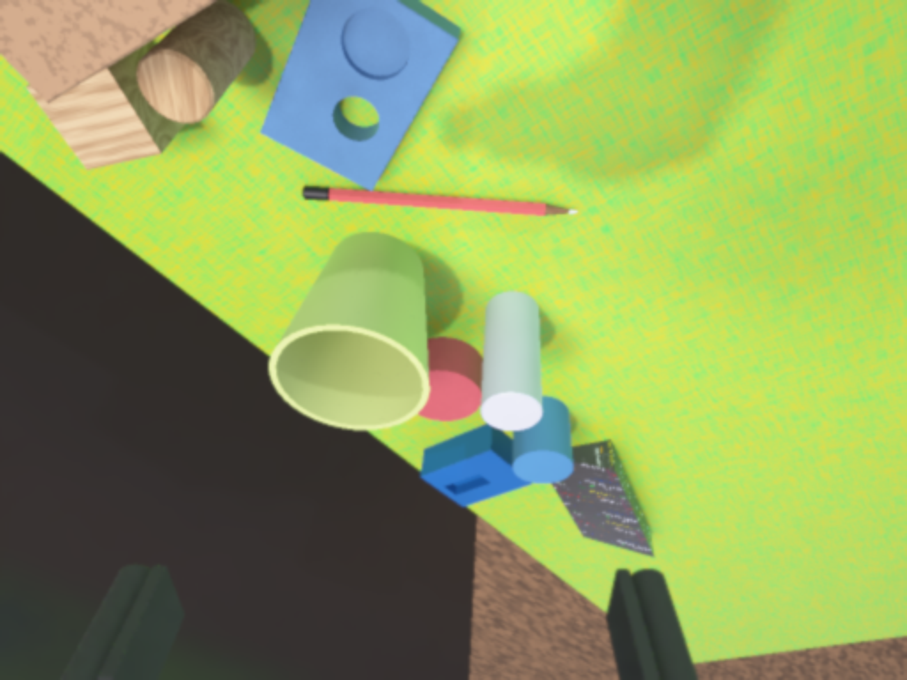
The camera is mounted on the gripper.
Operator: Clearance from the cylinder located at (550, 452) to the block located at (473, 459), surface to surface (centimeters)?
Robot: 1.5
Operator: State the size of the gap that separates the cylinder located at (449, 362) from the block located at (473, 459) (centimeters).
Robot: 4.3
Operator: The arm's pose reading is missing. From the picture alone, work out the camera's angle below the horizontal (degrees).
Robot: 44
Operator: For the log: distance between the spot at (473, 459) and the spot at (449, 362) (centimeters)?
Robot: 9.9
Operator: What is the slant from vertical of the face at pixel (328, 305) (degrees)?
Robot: 8
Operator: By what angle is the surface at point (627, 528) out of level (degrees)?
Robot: 24
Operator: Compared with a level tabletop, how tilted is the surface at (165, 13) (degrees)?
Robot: 0
